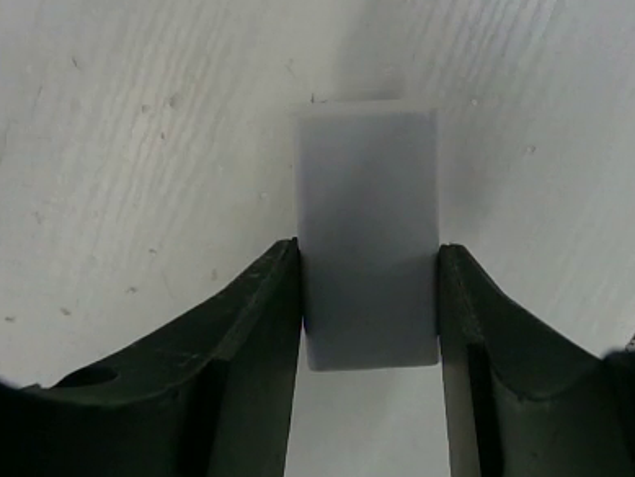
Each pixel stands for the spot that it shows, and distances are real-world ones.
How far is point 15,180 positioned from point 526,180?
0.128m

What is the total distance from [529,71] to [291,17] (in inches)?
2.27

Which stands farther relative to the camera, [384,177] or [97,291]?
[97,291]

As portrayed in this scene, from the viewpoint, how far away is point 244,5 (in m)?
0.144

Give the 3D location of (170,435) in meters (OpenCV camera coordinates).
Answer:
(-0.015, 0.020, 0.071)

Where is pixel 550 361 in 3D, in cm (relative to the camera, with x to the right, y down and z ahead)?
(2.9, 1.5, 7.7)

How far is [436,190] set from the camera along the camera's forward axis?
5.32 inches

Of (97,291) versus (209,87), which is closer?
(209,87)

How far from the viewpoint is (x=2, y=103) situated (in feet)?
0.519

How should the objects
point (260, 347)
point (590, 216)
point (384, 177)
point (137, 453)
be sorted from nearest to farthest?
point (137, 453), point (260, 347), point (384, 177), point (590, 216)

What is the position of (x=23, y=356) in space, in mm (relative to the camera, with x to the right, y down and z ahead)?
(-82, 33, 194)

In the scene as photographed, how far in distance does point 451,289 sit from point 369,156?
36mm

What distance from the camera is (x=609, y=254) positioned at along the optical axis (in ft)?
0.540

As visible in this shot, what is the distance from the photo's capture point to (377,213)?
13.6 cm

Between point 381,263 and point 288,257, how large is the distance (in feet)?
0.066

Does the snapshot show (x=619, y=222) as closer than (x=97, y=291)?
Yes

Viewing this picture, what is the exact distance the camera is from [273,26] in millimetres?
146

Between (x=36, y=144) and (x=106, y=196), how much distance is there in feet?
0.066

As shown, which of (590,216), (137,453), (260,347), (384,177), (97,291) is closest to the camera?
(137,453)

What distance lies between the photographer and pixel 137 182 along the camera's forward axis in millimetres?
165

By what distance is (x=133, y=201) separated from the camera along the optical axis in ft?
0.549

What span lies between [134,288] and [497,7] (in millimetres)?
118

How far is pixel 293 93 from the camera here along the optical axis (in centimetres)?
15.3
